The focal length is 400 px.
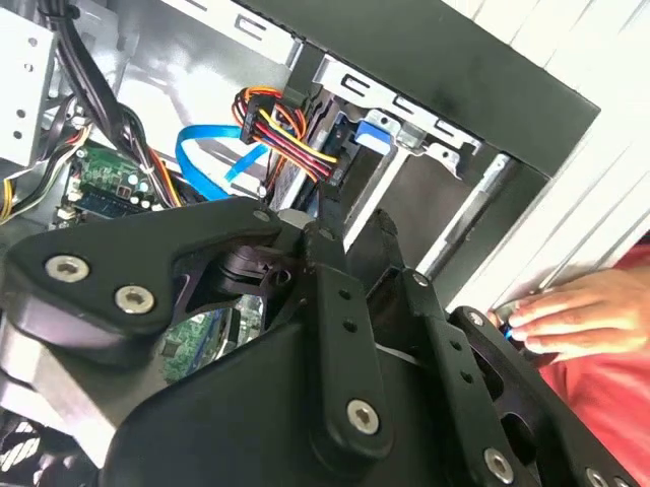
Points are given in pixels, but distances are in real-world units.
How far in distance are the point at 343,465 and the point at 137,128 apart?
26.1 centimetres

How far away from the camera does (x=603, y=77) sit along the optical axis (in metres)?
0.34

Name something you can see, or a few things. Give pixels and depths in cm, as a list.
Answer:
- blue bracket [371,133]: 18.7 cm

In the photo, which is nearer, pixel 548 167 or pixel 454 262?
pixel 548 167

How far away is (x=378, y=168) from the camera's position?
20.7 cm

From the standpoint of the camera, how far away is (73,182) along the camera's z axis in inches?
13.06

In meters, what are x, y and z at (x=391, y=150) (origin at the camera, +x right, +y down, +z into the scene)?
(0.034, -0.045, 0.203)

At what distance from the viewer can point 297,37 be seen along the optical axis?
0.522ft

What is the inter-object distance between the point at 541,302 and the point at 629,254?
16.3 cm

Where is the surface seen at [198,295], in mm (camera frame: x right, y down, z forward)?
(-32, 14, 103)

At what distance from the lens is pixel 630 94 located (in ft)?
1.16

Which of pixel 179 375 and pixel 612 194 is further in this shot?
pixel 179 375

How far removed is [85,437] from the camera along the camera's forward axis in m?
0.07

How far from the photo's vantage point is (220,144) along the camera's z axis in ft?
1.13

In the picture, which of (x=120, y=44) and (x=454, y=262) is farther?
(x=120, y=44)

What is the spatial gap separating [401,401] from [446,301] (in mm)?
150

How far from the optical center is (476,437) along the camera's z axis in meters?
0.07

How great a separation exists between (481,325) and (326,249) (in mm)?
52
